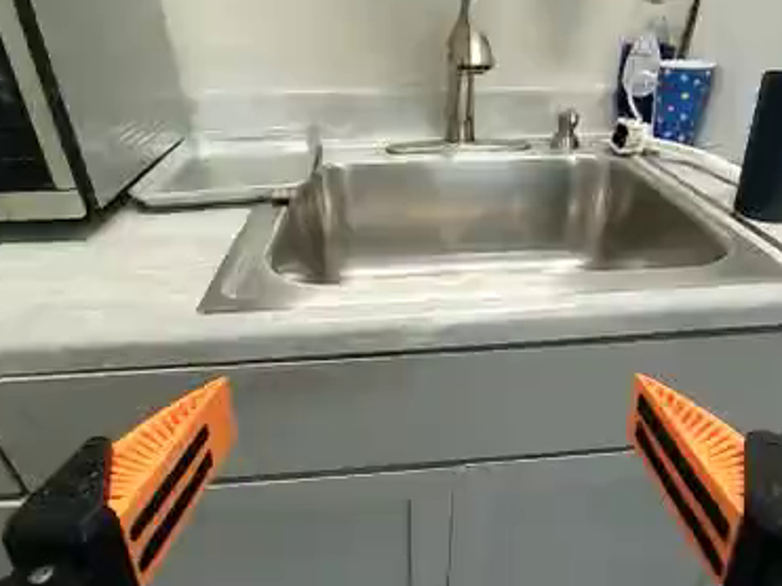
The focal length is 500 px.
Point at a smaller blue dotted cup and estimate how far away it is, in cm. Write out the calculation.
Pixel: (686, 76)
Opposite edges: (675, 139), (689, 60)
Size in pixels = √((689 - 675)² + (139 - 60)²) = 80 px
True size ≈ 12.4 cm
Distance = focal length · true size / size in pixels = 500 · 12.4 / 80 = 77.5 cm
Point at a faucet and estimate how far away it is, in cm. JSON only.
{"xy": [471, 49], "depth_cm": 64.4}
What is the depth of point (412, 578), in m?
0.636
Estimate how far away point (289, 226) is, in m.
0.662
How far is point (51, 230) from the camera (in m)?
0.614
